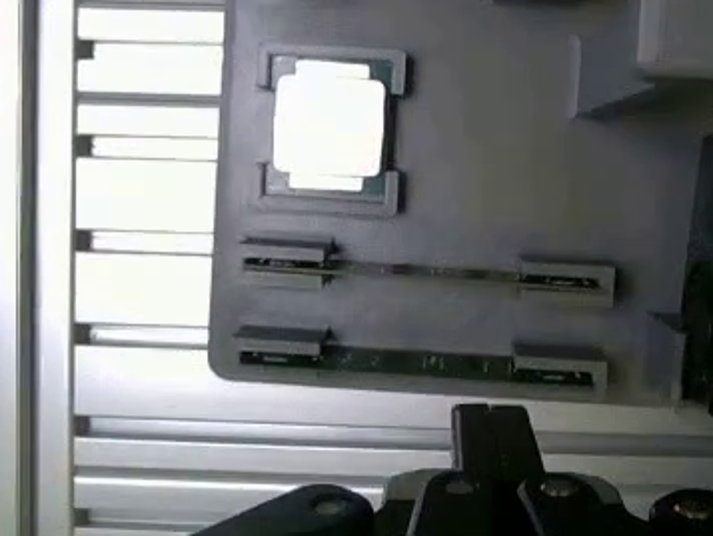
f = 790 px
Does pixel column 96, row 143 or pixel column 548, row 517 sit farther from the camera? Format: JSON
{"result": "pixel column 96, row 143"}
camera to pixel column 668, row 197 distance pls
In millimeters, please. Format: JSON
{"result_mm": 303}
I'm checking: pixel column 206, row 341 further than 500 mm from the camera? Format: JSON
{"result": false}
Estimate the camera's range to pixel column 270, row 77. In millimeters, please. Format: JSON
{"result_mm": 309}
